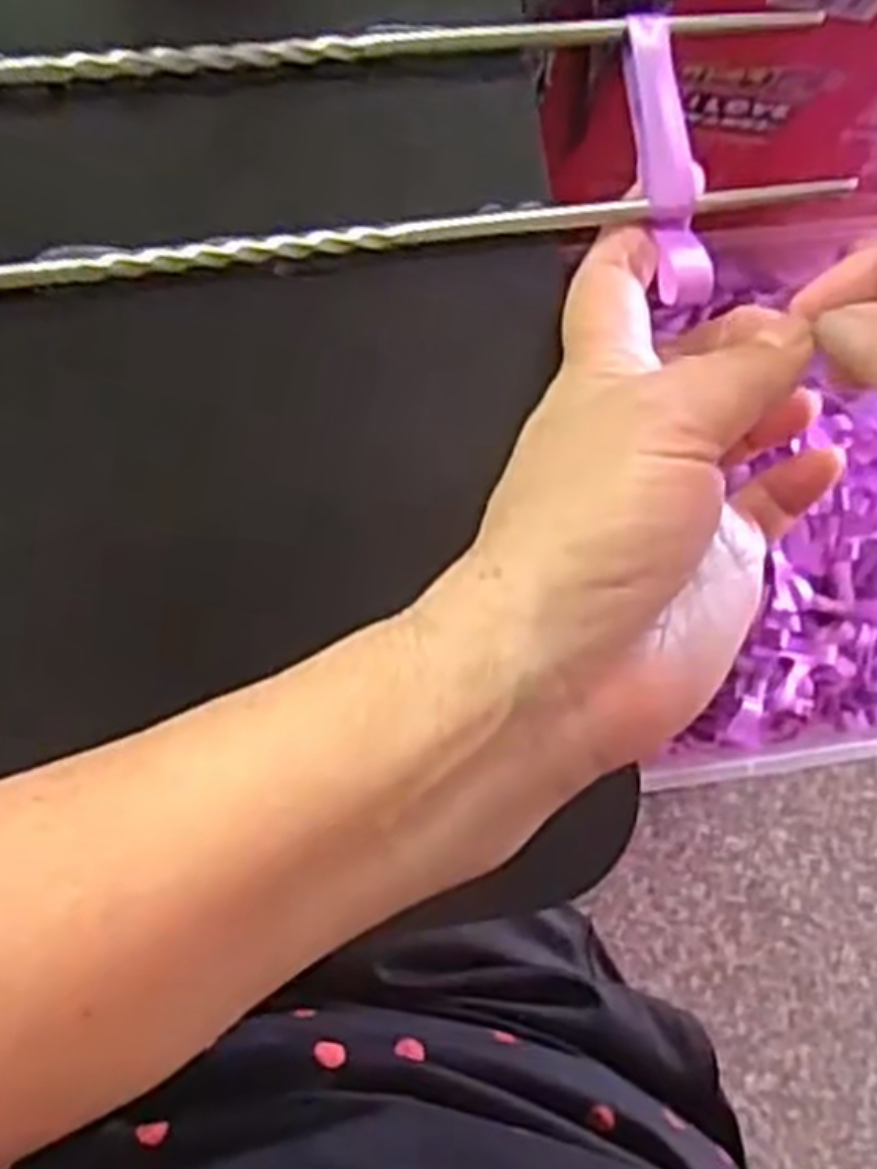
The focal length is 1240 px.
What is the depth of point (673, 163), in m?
0.310
